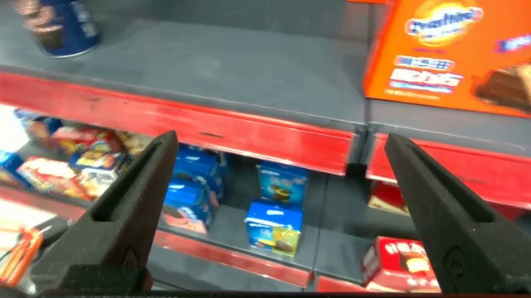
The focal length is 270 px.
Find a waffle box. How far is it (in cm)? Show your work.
Position in the image: (274, 219)
Edges: (245, 219), (300, 233)
Apparent span = √((300 − 245)² + (233 − 219)²) = 57 px
Actual span ≈ 10.0 cm
Depth = focal length × actual span ÷ apparent span = 270 × 10.0 ÷ 57 = 47.4 cm
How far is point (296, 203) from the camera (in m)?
0.584
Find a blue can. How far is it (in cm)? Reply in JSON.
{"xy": [60, 21], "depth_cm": 28.6}
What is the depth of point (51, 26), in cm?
28.5
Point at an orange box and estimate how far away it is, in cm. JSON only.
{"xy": [450, 59], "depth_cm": 20.4}
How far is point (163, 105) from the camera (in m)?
0.259
